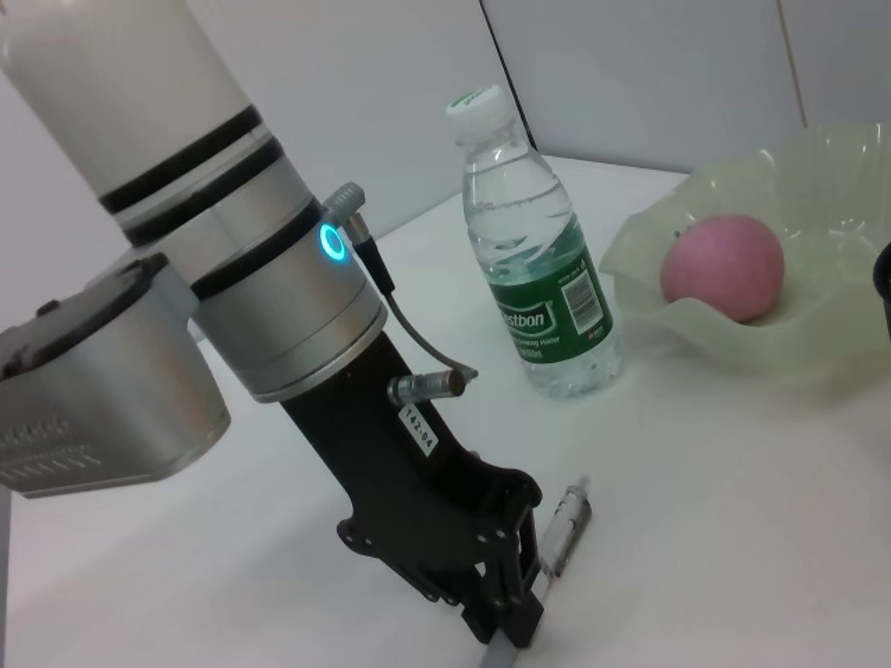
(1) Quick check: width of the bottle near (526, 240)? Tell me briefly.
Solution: 57 mm or so.
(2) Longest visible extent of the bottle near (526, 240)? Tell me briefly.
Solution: Looks like 180 mm.
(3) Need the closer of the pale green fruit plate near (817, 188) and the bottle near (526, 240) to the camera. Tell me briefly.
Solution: The bottle is nearer.
